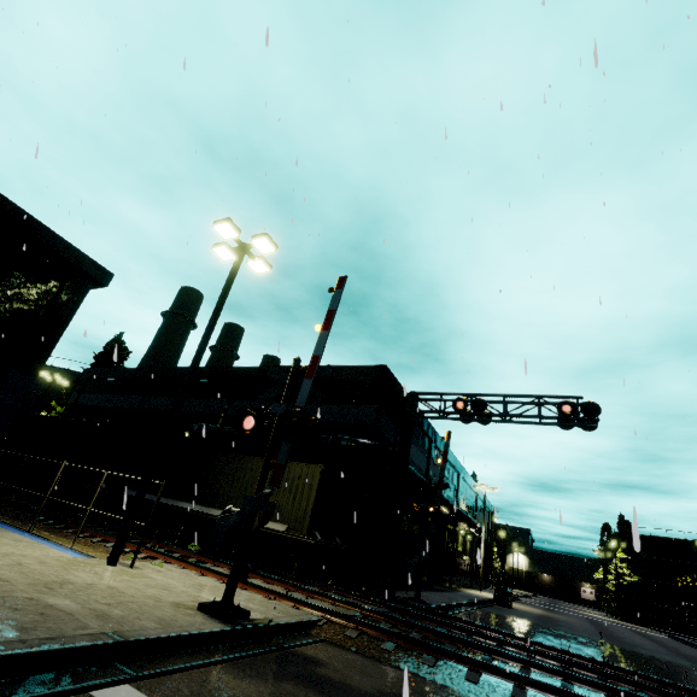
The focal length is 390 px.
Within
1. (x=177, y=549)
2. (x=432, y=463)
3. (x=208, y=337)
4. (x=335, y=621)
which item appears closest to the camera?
(x=335, y=621)

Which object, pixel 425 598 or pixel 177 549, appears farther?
pixel 425 598

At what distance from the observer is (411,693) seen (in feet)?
19.6

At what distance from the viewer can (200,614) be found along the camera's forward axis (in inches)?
259

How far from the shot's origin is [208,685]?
4.62m

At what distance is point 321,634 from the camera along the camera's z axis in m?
7.82

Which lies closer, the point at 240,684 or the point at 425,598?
the point at 240,684

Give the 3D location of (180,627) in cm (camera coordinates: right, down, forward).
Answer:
(-244, 406, 553)

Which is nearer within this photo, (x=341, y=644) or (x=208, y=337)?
(x=341, y=644)

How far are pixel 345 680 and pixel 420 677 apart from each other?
1.92m

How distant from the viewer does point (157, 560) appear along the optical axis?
11122mm

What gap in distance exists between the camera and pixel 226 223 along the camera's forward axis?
40.2 ft

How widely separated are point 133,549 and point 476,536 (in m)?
42.1

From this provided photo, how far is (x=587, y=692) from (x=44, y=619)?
10.00 meters

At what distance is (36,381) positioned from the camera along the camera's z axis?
41133mm

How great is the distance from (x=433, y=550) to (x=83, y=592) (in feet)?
98.7

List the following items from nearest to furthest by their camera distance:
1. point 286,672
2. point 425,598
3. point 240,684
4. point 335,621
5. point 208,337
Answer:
point 240,684 < point 286,672 < point 335,621 < point 208,337 < point 425,598

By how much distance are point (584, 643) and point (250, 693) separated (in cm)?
2056

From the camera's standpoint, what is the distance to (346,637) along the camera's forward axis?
7912 mm

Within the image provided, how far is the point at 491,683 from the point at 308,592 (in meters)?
5.77

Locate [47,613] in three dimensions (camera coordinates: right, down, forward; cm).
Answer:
(-391, 345, 495)

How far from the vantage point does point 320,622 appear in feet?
27.3

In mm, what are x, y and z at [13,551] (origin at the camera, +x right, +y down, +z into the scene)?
(-7478, 4560, 8528)
